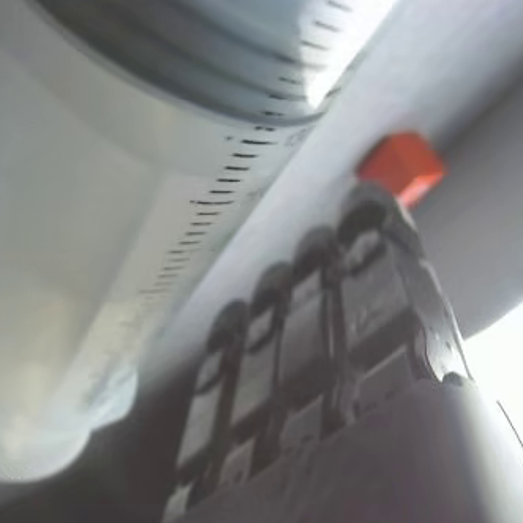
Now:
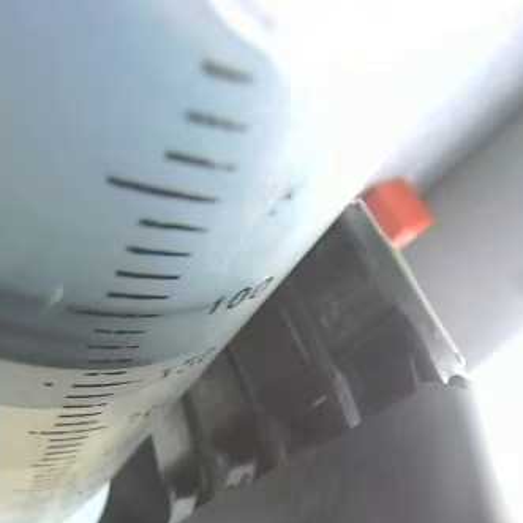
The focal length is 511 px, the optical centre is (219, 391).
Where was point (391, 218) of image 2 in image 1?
[402, 170]
